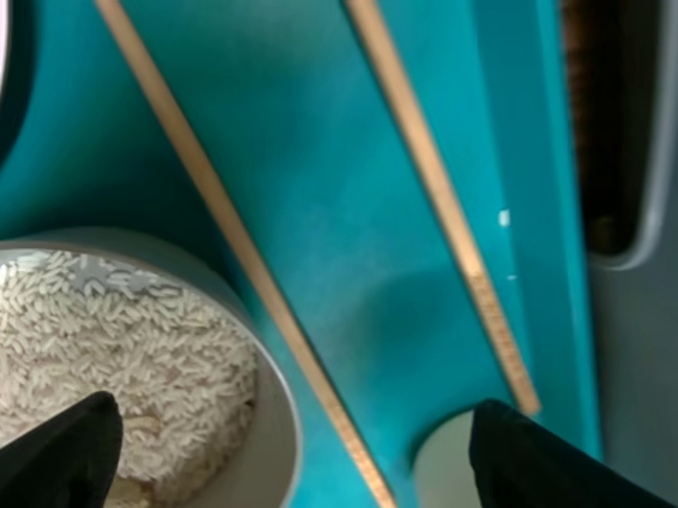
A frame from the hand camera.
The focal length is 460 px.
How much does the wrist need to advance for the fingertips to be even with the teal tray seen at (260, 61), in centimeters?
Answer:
Something like 6.8 centimeters.
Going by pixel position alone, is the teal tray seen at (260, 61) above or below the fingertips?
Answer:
In the picture, the teal tray seen at (260, 61) is above the fingertips.
